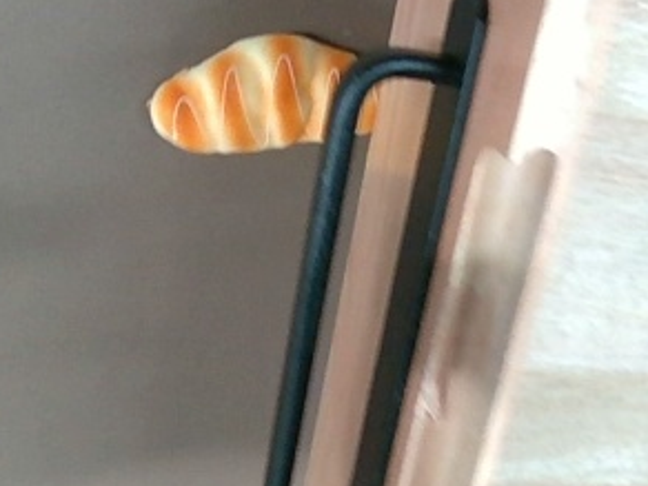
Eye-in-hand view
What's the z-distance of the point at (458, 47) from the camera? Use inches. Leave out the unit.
8.7
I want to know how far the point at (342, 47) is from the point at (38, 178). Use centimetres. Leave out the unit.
18.7
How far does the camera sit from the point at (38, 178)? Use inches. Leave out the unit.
19.7
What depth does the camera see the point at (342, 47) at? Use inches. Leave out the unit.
19.3
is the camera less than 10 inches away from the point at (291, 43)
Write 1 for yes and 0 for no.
0
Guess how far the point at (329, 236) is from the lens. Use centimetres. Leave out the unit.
24.5
